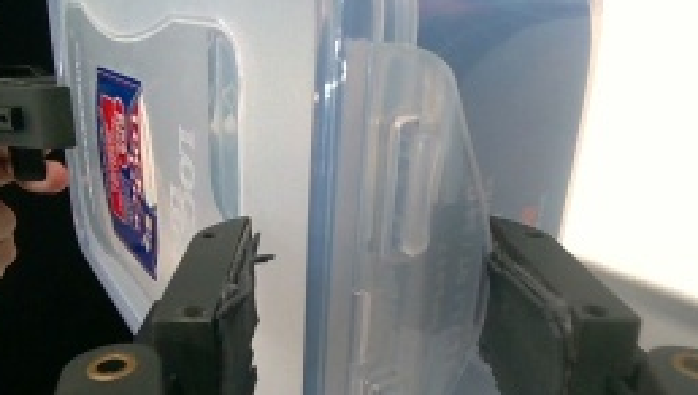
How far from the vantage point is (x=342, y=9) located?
3.25 inches

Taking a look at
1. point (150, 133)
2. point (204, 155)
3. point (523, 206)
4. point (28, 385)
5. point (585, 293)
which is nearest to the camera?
point (585, 293)

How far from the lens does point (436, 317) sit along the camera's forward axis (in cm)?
10.4

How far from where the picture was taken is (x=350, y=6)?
8.3 centimetres

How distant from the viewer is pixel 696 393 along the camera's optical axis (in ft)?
0.21

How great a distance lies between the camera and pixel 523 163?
0.14 m

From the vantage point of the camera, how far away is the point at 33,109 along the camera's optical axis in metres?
0.21

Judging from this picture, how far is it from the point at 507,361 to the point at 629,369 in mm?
20

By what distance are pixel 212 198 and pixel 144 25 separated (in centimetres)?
6.8

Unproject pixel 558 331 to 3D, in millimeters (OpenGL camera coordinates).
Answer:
(26, -17, -75)

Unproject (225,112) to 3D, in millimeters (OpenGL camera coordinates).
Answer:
(-32, 22, -152)

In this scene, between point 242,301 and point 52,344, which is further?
point 52,344

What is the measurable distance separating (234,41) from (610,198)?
36.4 centimetres

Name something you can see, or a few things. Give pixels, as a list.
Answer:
- box (312, 152)

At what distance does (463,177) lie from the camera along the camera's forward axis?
0.10 m

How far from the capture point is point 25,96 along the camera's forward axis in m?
0.21

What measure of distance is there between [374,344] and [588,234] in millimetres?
359

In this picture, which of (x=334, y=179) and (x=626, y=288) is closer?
(x=334, y=179)
